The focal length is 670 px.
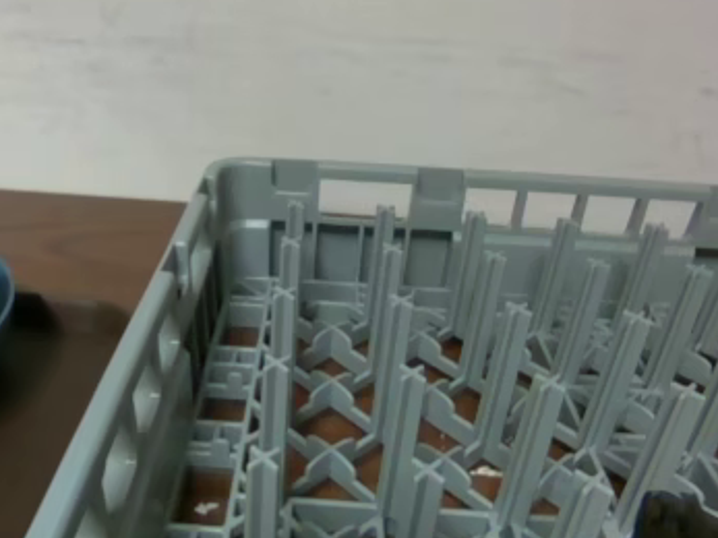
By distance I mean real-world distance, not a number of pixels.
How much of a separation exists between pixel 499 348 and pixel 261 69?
344 mm

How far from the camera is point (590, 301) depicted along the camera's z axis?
390 mm

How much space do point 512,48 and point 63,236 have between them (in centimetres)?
39.3

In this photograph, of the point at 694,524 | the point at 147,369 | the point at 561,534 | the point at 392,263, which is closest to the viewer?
the point at 694,524

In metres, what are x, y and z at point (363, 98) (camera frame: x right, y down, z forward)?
(0.002, -0.142, 0.575)

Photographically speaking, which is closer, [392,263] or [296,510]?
[296,510]

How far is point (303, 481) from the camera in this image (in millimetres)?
301

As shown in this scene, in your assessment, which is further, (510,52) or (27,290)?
(510,52)

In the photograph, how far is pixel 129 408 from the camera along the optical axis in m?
0.227

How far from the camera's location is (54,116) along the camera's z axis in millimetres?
582

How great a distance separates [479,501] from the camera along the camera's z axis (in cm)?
30.3

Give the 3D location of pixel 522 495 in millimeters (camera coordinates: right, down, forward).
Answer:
(69, 96, 288)

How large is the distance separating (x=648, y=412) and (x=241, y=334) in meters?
0.234

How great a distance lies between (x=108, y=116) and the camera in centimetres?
58.2

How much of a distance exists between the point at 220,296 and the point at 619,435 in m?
0.237

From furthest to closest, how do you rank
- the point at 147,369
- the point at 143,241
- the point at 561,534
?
1. the point at 143,241
2. the point at 147,369
3. the point at 561,534

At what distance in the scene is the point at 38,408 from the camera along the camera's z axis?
34.5cm

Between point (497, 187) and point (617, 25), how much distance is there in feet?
0.668

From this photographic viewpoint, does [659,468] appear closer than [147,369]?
No

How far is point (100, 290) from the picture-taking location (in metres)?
0.467

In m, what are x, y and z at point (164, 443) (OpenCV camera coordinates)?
(-0.081, 0.073, 0.270)

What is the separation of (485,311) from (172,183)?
34.1cm

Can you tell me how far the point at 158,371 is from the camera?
0.264 m
